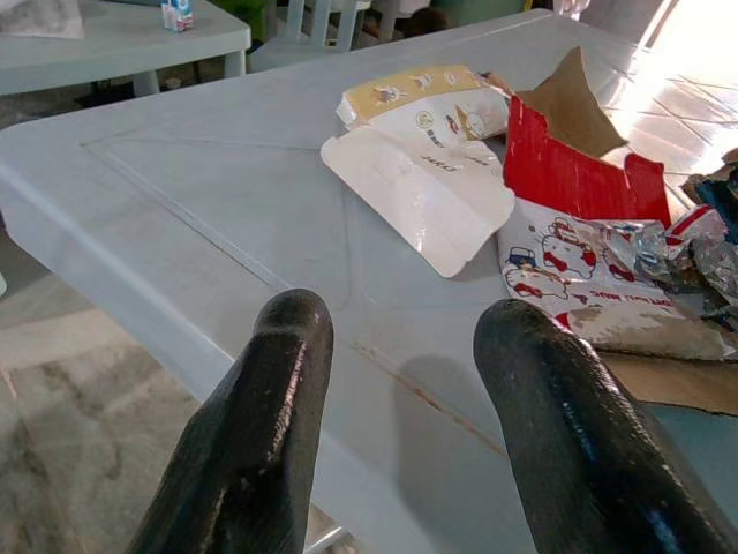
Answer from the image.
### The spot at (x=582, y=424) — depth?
Close to 64 millimeters.

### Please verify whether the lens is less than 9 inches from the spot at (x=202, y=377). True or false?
True.

